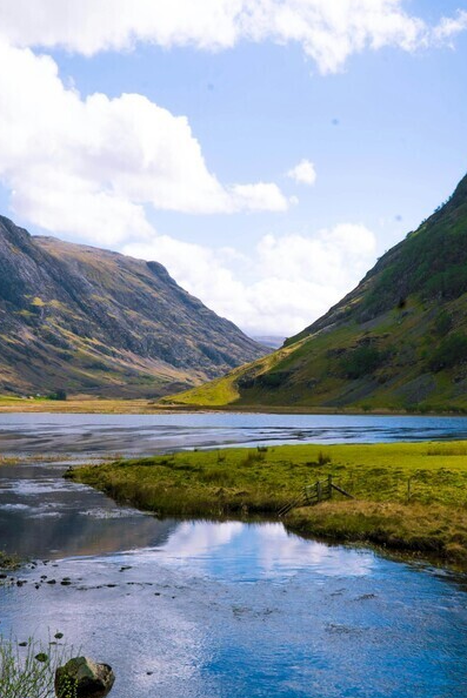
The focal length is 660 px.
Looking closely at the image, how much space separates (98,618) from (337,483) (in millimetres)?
37890

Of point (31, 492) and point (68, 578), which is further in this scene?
point (31, 492)

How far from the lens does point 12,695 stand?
19.3 meters

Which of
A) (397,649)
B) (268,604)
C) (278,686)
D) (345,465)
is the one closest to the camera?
(278,686)

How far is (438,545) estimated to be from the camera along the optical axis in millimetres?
44797

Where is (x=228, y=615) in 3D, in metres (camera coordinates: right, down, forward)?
(-0.24, 13.67, 32.17)

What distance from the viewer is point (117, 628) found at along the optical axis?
29519mm

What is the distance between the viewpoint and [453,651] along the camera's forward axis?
27395 mm

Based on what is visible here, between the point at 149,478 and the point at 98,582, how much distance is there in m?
34.7

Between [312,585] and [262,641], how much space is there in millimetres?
9235

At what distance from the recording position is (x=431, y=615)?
105ft

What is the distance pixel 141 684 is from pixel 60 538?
88.8ft

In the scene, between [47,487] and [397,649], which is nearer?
[397,649]

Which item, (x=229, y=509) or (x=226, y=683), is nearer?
(x=226, y=683)

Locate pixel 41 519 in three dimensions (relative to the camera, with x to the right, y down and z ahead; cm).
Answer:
(-1676, 1522, 5549)

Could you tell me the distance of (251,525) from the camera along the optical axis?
56.0 meters

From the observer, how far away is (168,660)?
25.8 meters

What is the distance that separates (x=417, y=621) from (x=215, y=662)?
35.8ft

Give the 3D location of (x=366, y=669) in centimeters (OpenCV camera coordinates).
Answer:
(532, 1294, 2540)

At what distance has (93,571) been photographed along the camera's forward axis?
3963 centimetres

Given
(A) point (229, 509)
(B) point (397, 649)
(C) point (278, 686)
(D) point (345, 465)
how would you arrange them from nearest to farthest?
1. (C) point (278, 686)
2. (B) point (397, 649)
3. (A) point (229, 509)
4. (D) point (345, 465)

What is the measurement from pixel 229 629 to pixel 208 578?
28.9ft

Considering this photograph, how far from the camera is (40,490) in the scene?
235ft
